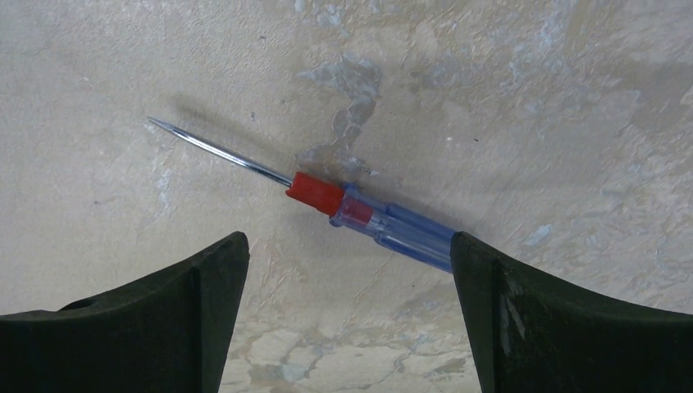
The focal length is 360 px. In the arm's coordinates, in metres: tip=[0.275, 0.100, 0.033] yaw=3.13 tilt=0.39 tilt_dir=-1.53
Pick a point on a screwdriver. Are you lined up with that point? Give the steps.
Screwdriver: at (400, 229)
Where the gripper would land: (349, 225)
Error right in the picture ≈ 0.023 m
Error up in the picture ≈ -0.003 m
Picture right, in the arm's axes = (cos(yaw), sin(yaw)) = (cos(3.13), sin(3.13)) = (-1.000, 0.012)
Picture up, in the arm's axes = (-sin(yaw), cos(yaw)) = (-0.012, -1.000)
Move = error right · picture right + error up · picture up = 0.023 · (-1.000, 0.012) + (-0.003) · (-0.012, -1.000) = (-0.023, 0.003) m
Goal = tip + move = (0.275, 0.100) + (-0.023, 0.003) = (0.252, 0.103) m
Distance to move = √((-0.023)² + 0.003²) = 0.023 m
Lined up (within 0.02 m)? 0.023 ≥ 0.02, so no
